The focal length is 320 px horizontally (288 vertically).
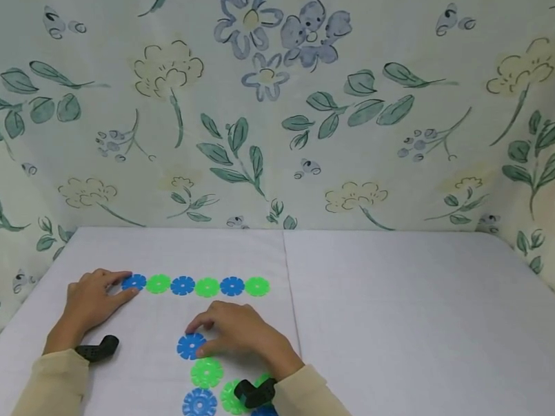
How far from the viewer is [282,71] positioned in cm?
53.2

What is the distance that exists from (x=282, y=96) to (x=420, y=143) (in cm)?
29.1

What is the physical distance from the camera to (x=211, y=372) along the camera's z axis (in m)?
0.501

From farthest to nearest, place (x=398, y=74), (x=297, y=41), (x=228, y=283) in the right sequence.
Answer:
(x=228, y=283)
(x=398, y=74)
(x=297, y=41)

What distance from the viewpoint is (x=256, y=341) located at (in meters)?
0.469

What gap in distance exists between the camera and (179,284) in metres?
0.632

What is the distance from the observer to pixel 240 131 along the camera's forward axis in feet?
2.000

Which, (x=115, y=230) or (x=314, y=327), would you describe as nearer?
(x=314, y=327)

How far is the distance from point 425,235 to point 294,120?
1.474 feet

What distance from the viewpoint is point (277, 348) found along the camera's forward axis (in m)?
0.464

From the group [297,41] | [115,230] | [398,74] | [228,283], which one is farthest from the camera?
[115,230]

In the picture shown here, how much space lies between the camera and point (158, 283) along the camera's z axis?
24.78 inches

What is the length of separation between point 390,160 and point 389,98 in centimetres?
14.5

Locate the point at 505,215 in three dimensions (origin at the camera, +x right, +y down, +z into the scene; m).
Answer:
(0.507, 0.017, 0.808)

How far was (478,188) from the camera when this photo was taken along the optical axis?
74.1cm

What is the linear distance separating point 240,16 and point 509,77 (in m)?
0.457

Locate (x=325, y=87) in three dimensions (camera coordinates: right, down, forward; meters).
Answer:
(0.082, -0.232, 0.566)

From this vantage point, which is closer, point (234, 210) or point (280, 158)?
point (280, 158)

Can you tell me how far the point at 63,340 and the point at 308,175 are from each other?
1.778 ft

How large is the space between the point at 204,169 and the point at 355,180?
31.7cm

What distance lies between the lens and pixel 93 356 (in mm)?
481

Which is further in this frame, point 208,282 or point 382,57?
point 208,282

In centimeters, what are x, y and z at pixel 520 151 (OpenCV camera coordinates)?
(47.5, -12.6, 70.6)
